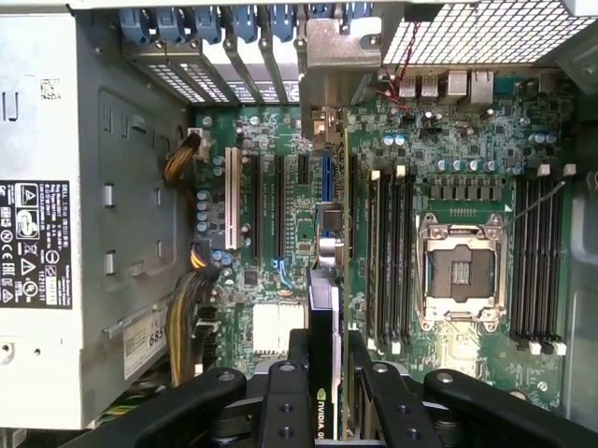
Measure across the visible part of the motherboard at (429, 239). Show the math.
Physical size ≈ 31.7 cm
Opposite edges: (196, 231), (566, 244)
Size in the image = √((566 − 196)² + (244 − 231)²) = 370 px
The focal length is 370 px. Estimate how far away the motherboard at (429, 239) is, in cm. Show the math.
Depth = focal length × physical size / size in the image = 370 × 31.7 / 370 = 31.7 cm
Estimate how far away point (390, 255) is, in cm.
31.6
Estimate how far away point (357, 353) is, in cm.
13.5
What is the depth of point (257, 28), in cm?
20.0
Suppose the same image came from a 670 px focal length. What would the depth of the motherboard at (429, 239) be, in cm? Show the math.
Depth = focal length × physical size / size in the image = 670 × 31.7 / 370 = 57.4 cm
